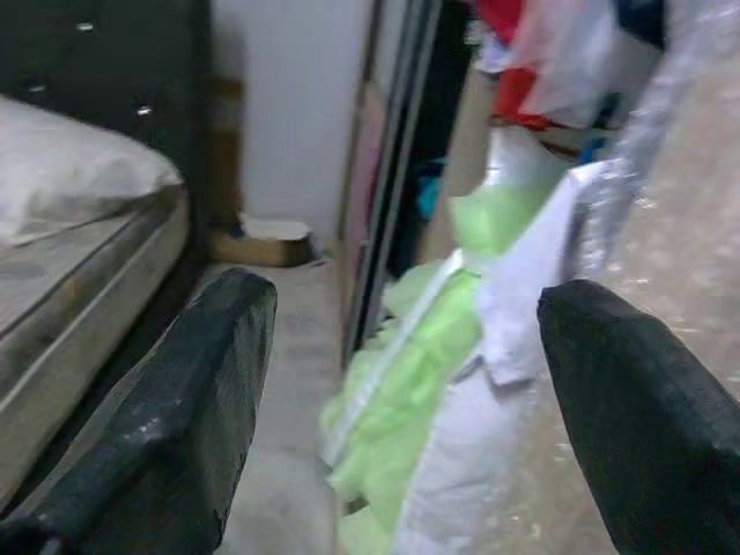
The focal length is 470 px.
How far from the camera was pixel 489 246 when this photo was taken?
2.071 ft

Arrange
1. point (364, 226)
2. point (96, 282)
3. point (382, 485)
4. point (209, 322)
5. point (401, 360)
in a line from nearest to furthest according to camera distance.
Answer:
point (209, 322), point (382, 485), point (401, 360), point (96, 282), point (364, 226)

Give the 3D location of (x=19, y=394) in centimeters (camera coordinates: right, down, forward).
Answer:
(-47.2, 16.7, 64.1)

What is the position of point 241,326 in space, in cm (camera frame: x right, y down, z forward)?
(-2.0, 0.9, 7.5)

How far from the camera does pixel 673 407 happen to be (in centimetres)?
6.2

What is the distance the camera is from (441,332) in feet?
2.123

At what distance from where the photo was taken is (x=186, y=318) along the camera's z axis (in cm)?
7.5

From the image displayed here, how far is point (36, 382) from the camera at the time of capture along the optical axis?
674 millimetres

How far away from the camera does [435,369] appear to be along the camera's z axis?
651 mm

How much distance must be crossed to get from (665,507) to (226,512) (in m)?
0.064

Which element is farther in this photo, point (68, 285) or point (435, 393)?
point (68, 285)

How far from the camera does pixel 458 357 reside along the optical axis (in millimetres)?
610

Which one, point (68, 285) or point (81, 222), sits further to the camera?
point (81, 222)

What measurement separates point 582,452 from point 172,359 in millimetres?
72

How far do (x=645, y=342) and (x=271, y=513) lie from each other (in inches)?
36.94

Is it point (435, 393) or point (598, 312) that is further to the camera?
point (435, 393)

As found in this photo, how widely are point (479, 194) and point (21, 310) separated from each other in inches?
26.29

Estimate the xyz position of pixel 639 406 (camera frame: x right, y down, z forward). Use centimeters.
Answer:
(3.9, 1.9, 6.7)

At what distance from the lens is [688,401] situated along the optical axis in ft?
0.200

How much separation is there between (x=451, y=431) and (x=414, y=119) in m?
0.599

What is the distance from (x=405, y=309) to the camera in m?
0.706

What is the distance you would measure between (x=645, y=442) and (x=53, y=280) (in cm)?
88.1

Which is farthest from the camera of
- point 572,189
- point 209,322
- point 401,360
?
point 401,360
